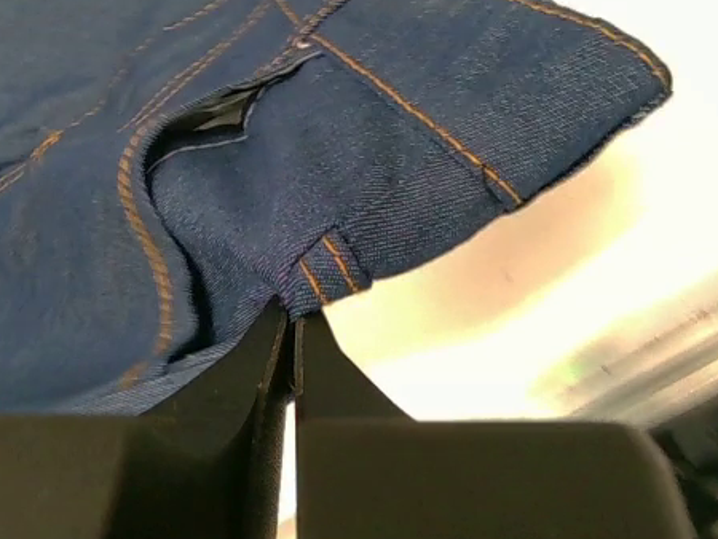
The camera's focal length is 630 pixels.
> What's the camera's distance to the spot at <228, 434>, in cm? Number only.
7.1
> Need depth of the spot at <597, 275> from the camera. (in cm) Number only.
31.4
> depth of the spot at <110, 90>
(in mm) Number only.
320
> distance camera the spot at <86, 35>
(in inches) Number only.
12.9
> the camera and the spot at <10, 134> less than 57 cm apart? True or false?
true
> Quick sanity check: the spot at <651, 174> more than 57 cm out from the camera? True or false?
false
